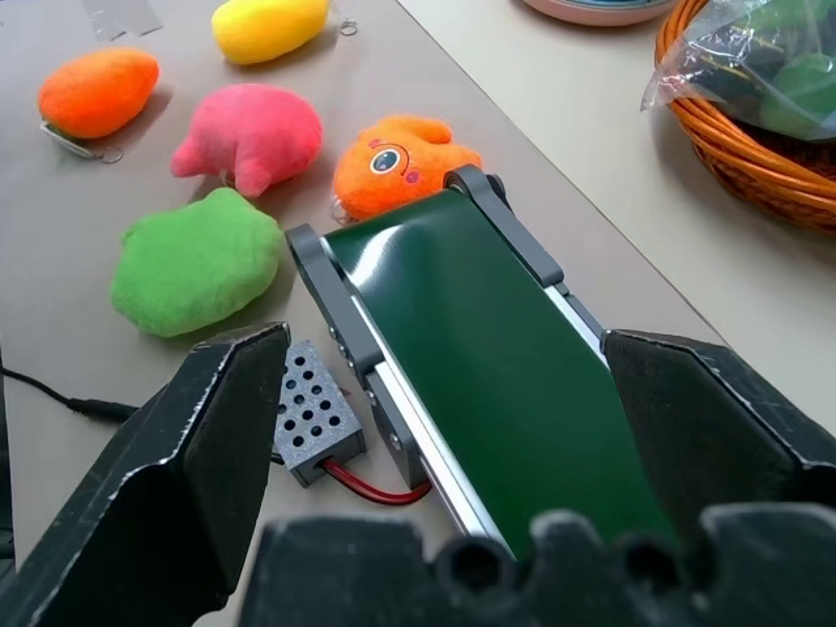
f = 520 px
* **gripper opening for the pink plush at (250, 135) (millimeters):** 88
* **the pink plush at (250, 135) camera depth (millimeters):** 329
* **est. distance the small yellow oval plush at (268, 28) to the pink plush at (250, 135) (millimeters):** 158
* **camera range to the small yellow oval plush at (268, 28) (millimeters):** 427
